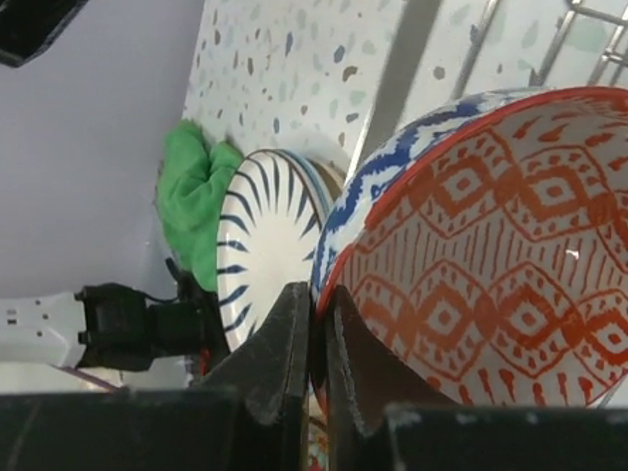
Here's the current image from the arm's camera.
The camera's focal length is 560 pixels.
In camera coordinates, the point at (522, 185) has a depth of 16.7 cm.
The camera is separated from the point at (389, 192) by 11.6 cm.
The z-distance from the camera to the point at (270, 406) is 7.1 cm.
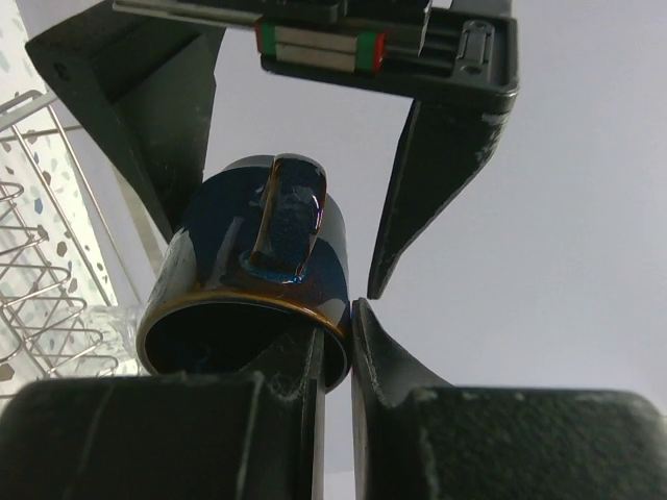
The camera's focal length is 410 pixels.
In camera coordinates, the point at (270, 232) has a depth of 11.0 cm.
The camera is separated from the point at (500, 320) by 62.2 cm.
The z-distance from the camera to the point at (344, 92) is 48.1 cm.
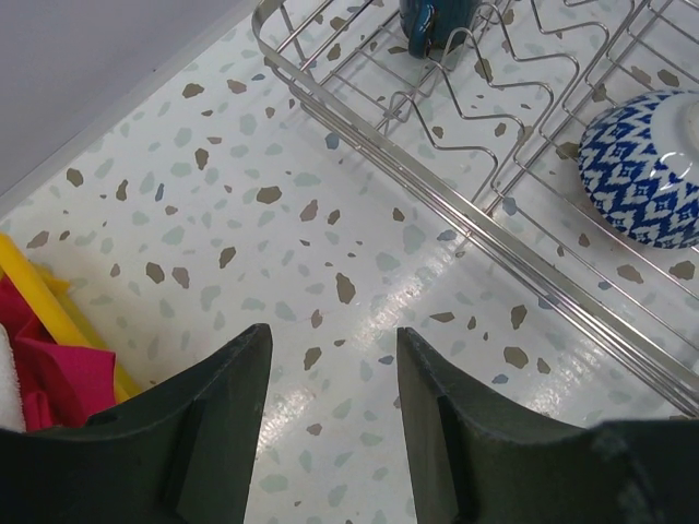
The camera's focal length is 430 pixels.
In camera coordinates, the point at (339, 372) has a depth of 32.2 cm.
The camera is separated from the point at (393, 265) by 33.8 cm.
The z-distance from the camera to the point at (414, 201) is 35.0 cm.
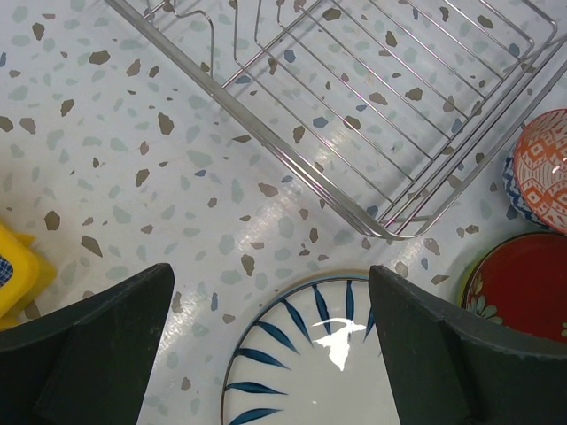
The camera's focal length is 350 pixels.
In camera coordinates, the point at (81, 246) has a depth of 32.0 cm.
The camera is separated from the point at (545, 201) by 34.3 cm.
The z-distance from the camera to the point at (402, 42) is 37.8 cm.
